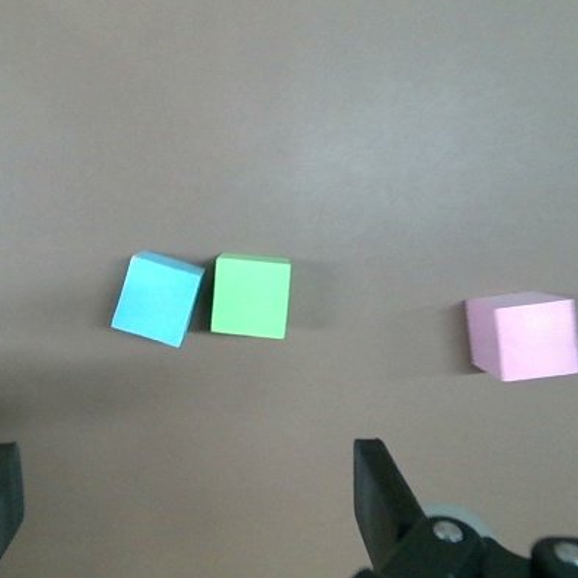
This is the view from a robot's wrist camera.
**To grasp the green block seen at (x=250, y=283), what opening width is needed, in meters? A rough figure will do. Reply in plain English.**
A gripper closing on the green block seen at (x=250, y=283) needs an opening of about 0.06 m.

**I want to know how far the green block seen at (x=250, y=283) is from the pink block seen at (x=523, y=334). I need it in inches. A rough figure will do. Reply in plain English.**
The Euclidean distance from the green block seen at (x=250, y=283) to the pink block seen at (x=523, y=334) measures 9 in.

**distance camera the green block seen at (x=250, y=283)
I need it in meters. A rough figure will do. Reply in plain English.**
The green block seen at (x=250, y=283) lies at roughly 0.45 m from the camera.

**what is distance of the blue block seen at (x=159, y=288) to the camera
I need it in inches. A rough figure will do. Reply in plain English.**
The estimated depth of the blue block seen at (x=159, y=288) from the camera is 18 in.

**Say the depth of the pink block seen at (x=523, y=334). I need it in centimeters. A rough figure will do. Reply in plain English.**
Measured from the camera, the pink block seen at (x=523, y=334) is 45 cm away.

